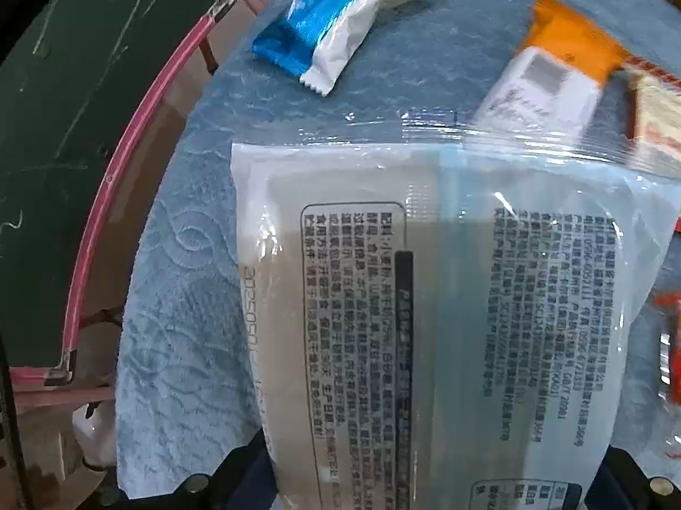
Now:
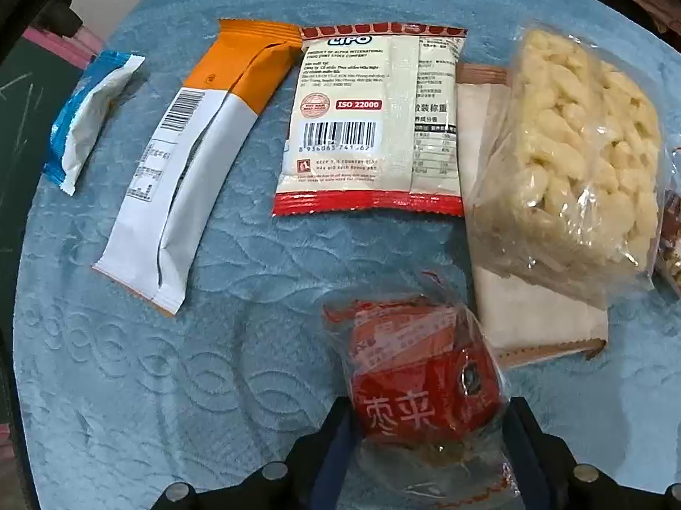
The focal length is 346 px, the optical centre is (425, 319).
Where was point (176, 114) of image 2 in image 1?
moved
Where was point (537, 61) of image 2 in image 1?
moved
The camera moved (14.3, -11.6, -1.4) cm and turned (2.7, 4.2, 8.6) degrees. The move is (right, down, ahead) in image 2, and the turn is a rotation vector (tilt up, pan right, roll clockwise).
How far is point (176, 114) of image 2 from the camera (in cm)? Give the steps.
Match in image 1: it moved, so can't triangulate
Depth by eye: about 8.5 cm
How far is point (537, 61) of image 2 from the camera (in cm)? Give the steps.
Match in image 1: it moved, so can't triangulate
Depth by eye: about 8.1 cm
